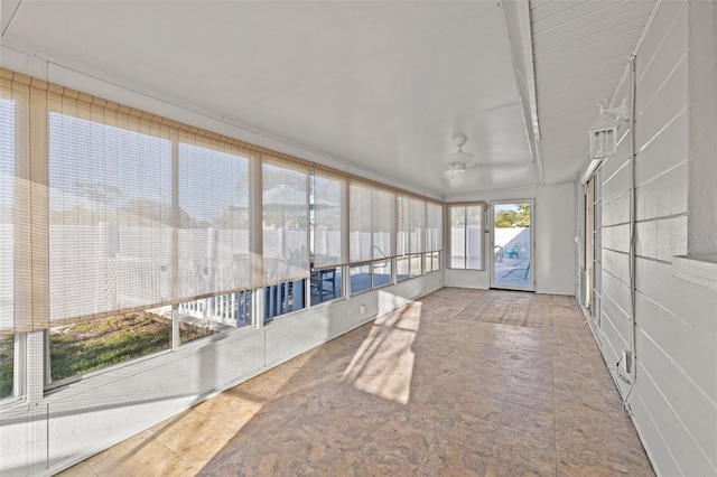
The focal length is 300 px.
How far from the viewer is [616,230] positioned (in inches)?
94.7

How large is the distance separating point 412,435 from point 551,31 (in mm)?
2538

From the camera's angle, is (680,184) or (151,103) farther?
(151,103)

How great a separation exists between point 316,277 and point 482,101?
113 inches

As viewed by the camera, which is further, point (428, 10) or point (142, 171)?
point (142, 171)

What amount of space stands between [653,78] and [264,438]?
308 centimetres

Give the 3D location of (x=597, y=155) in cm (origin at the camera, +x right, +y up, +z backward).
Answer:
(157, 55, -199)

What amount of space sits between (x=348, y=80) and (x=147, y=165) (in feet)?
4.89

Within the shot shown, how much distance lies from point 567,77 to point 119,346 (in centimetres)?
367

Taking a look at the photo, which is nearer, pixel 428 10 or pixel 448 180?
pixel 428 10

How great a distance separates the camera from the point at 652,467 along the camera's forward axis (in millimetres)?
1720

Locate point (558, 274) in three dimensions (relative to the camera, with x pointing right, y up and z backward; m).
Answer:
(4.33, -0.79, -6.58)

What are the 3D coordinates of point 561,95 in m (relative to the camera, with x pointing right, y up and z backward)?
(1.57, 1.10, -2.34)

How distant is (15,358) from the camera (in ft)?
5.52

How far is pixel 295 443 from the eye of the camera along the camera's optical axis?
1.98 meters

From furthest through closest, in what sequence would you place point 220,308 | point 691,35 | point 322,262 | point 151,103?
point 322,262, point 220,308, point 151,103, point 691,35

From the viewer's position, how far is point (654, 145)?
1.57m

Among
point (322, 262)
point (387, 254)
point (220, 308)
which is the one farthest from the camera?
point (387, 254)

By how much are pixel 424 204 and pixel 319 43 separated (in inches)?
204

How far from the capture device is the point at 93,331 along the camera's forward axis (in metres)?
2.07

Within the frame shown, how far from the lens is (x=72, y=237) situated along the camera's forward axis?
1769 mm

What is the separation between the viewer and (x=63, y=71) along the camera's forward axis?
1788 millimetres

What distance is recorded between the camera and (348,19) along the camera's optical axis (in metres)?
1.42
